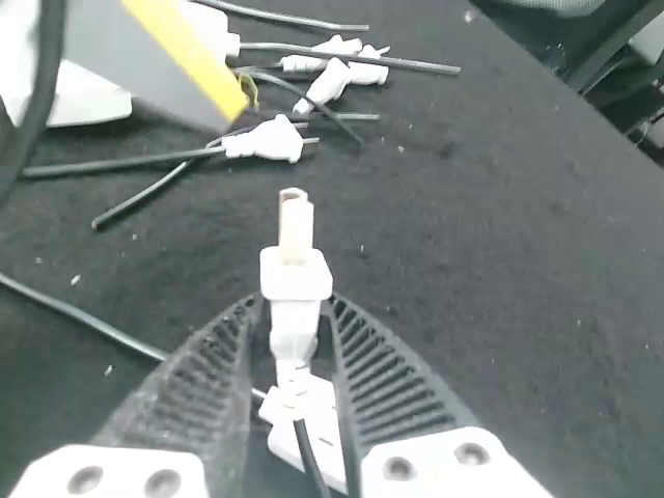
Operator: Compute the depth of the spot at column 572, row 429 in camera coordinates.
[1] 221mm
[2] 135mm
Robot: [1]
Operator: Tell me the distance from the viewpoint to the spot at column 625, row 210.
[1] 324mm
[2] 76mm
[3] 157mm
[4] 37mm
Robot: [1]
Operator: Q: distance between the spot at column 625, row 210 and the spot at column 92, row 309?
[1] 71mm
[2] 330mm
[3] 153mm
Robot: [2]
